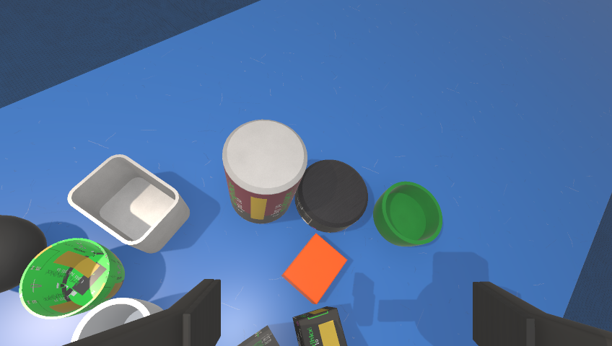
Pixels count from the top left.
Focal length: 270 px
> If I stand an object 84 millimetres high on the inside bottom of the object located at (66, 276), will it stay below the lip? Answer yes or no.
no
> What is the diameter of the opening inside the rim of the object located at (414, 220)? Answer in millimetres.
69
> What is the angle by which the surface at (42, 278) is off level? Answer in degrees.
84
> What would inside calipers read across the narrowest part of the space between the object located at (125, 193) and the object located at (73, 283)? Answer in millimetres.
11
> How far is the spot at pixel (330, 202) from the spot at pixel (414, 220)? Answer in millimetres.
123
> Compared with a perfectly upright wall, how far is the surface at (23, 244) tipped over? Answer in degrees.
27
